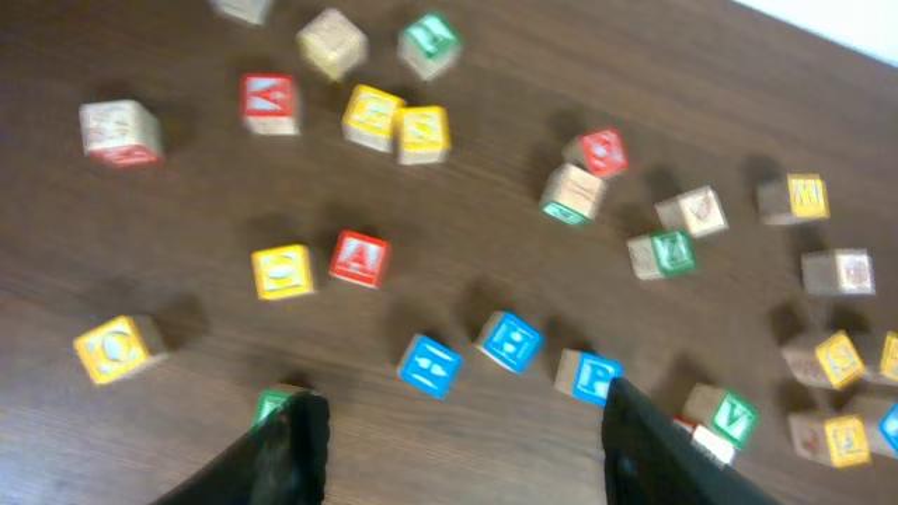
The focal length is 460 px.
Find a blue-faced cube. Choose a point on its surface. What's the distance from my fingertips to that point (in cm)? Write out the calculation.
Where the fingertips would meet: pixel (444, 414), depth ≈ 9.5 cm
Blue-faced cube: pixel (510, 342), depth ≈ 30.3 cm
Ahead = object depth - fingertip depth = 30.3 - 9.5 = 20.8 cm
Right of the fingertips ≈ 4.1 cm
Down from the fingertips ≈ 2.6 cm
Total distance = sqrt(ahead^2 + right^2 + down^2) = sqrt(20.8^2 + 4.1^2 + 2.6^2) = 21.4 cm
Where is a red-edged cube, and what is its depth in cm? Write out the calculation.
Position in the image: (362, 251)
Edges: (334, 251), (385, 266)
Size in pixels = sqrt((385 - 334)^2 + (266 - 251)^2) = 53 px
Physical size ≈ 3.4 cm
Depth = focal length * physical size / size in pixels = 460 * 3.4 / 53 = 29.5 cm
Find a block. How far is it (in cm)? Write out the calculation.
Position in the image: (119, 126)
Edges: (116, 101), (125, 166)
Size in pixels = sqrt((125 - 116)^2 + (166 - 101)^2) = 66 px
Physical size ≈ 4.2 cm
Depth = focal length * physical size / size in pixels = 460 * 4.2 / 66 = 29.3 cm
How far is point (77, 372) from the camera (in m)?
0.29
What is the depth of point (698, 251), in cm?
36.8
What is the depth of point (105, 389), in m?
0.29
